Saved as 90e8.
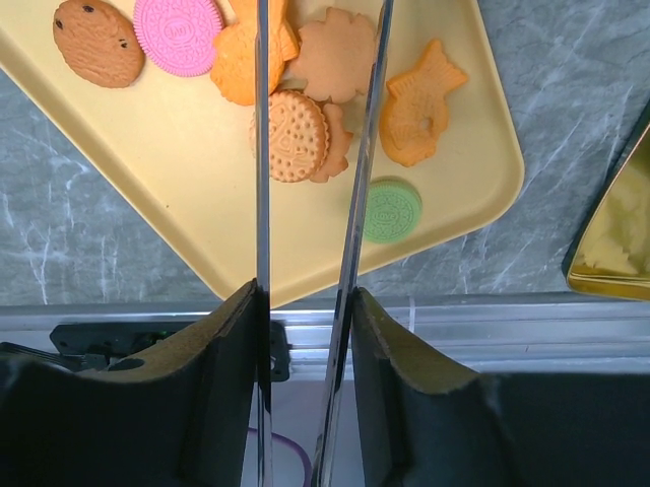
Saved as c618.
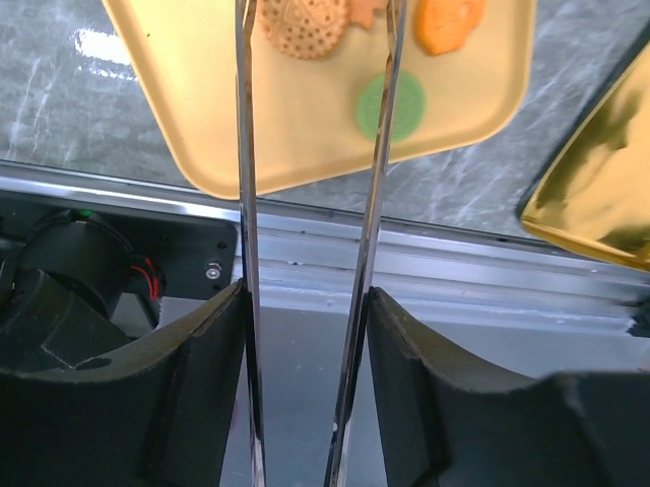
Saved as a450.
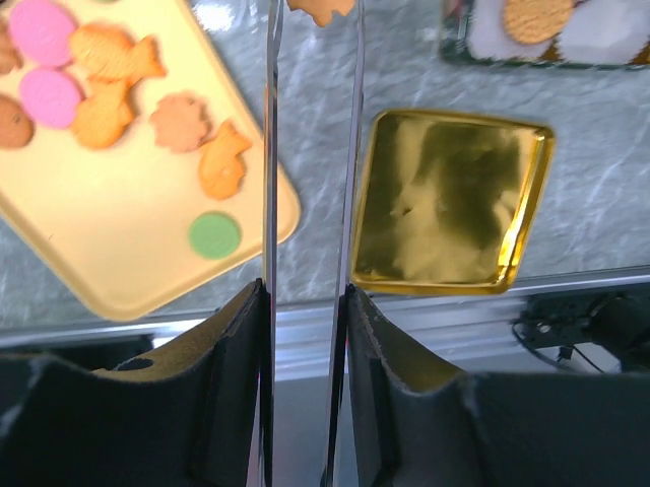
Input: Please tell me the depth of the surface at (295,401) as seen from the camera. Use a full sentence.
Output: In camera coordinates, the surface at (295,401) has a depth of 45.6 centimeters.
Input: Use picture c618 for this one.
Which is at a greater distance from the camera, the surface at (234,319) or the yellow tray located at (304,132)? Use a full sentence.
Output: Of the surface at (234,319) and the yellow tray located at (304,132), the one farther from the camera is the yellow tray located at (304,132).
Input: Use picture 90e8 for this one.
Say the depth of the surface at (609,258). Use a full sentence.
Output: From the lens, the surface at (609,258) is about 27.4 centimeters away.
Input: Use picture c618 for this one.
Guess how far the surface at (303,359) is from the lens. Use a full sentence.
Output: Seen from the camera, the surface at (303,359) lies at a depth of 37.8 centimeters.
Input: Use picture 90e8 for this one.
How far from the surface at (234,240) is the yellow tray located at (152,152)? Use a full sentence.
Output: The actual distance between the yellow tray located at (152,152) and the surface at (234,240) is close to 7.6 centimeters.
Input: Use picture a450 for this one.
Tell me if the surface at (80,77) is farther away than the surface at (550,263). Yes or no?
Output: no
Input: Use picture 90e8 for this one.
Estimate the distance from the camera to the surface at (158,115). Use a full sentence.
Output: Looking through the camera, the surface at (158,115) is about 22.6 centimeters away.
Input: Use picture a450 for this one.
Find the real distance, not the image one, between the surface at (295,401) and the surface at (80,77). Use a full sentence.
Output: The distance from the surface at (295,401) to the surface at (80,77) is 37.7 centimeters.
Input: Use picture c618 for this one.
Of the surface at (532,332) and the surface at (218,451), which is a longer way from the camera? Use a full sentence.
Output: Between the surface at (532,332) and the surface at (218,451), the one lying at greater depth is the surface at (532,332).
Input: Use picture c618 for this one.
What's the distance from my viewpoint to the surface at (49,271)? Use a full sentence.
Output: The distance from the camera to the surface at (49,271) is 21.3 centimeters.
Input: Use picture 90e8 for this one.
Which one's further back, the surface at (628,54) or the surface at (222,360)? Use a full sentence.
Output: As for the surface at (628,54) and the surface at (222,360), the farther away is the surface at (628,54).
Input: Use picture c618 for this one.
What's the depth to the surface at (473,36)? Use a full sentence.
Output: The estimated depth of the surface at (473,36) from the camera is 23.1 centimeters.
